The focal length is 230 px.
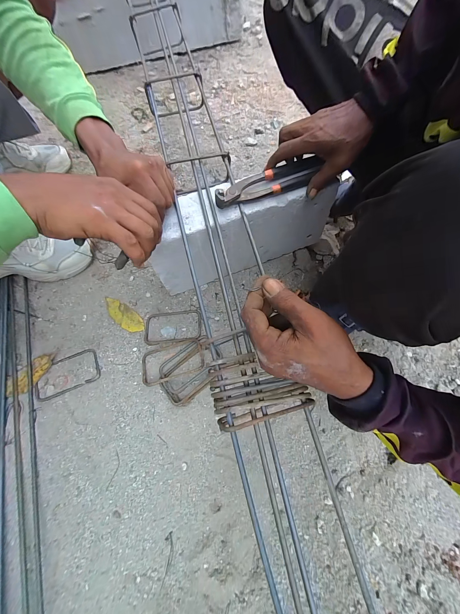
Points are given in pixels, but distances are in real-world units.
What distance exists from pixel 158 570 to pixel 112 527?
0.097 metres

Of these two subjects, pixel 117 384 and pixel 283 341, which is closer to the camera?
pixel 283 341

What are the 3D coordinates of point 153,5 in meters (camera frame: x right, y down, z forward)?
(-0.221, -0.872, 0.679)

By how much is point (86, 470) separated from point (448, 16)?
763 millimetres

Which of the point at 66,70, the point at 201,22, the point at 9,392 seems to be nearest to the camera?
the point at 66,70

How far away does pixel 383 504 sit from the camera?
1.325ft

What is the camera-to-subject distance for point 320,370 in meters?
0.198

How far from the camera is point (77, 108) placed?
1.029 feet

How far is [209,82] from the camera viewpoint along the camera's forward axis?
79.6 cm

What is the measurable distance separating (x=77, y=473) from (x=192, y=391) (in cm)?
23.2

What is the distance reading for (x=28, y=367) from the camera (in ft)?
1.548

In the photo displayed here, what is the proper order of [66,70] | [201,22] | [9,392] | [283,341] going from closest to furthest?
1. [283,341]
2. [66,70]
3. [9,392]
4. [201,22]

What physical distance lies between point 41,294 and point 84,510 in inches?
17.32

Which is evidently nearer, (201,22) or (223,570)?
(223,570)

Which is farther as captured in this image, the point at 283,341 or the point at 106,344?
the point at 106,344

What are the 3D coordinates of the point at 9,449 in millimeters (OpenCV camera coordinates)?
(-386, 249, 412)

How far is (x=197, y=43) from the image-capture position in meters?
0.823

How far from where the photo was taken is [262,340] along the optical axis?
211mm

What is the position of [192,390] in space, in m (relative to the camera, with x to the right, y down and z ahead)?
(-0.071, 0.158, 0.446)

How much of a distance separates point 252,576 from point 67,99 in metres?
0.737

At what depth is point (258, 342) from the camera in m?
0.213

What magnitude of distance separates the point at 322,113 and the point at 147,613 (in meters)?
0.777

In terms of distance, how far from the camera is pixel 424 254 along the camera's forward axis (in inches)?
5.18
